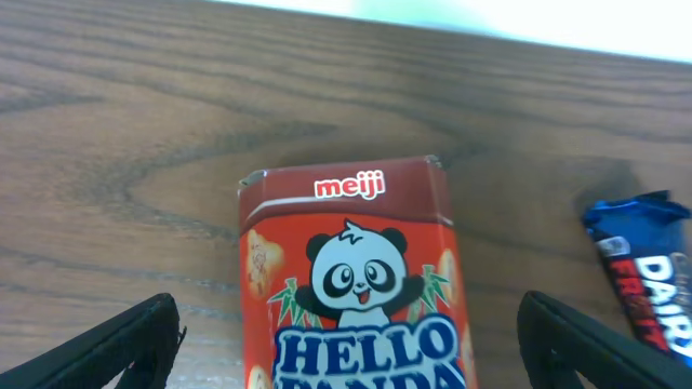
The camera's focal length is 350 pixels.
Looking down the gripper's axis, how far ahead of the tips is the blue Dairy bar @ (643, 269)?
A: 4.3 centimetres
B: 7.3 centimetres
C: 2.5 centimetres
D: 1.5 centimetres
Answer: A
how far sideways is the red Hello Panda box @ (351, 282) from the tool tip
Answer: 0.3 centimetres right.
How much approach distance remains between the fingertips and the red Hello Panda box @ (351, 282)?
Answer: 1.5 centimetres.
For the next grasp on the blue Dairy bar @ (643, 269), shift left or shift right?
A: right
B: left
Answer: A
